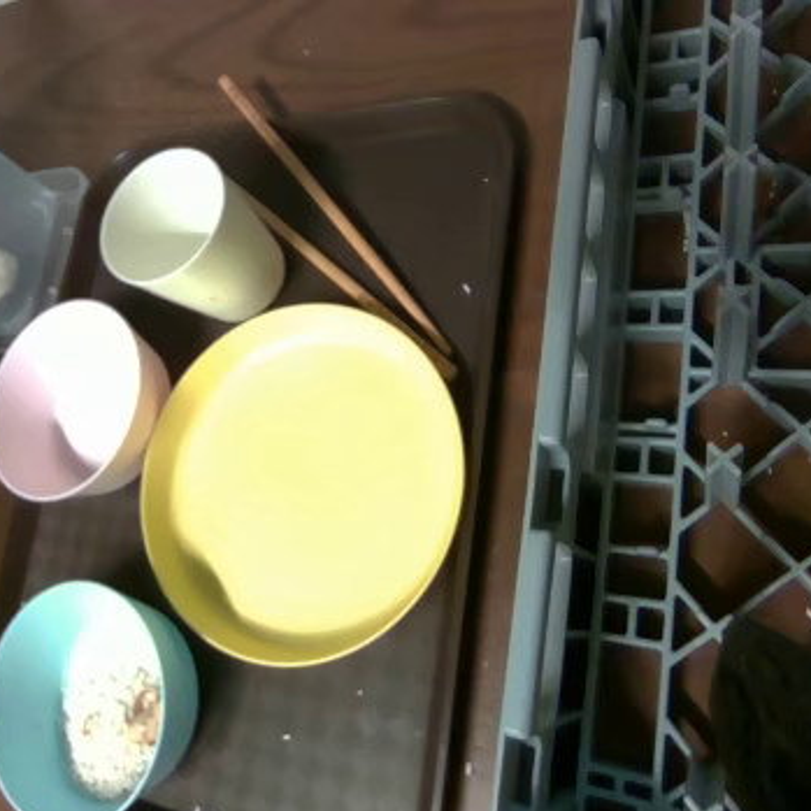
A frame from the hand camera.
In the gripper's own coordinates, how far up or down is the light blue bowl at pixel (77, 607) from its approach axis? The TCP, moving up or down in gripper coordinates to center on the light blue bowl at pixel (77, 607), needs to go 18.8cm down.
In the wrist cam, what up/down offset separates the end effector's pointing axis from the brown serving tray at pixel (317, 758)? Just 22.7cm down.
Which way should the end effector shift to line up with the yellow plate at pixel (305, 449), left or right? Should be left.
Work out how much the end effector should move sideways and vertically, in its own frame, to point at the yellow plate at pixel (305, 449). In the gripper's own frame, pointing the fingers straight at the yellow plate at pixel (305, 449) calls for a shift of 1.6cm left and 11.2cm down.
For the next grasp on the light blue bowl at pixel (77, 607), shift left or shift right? Left for the light blue bowl.
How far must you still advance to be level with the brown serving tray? About 18.7cm.
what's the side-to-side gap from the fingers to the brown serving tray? 0.9cm left to line up with the brown serving tray.
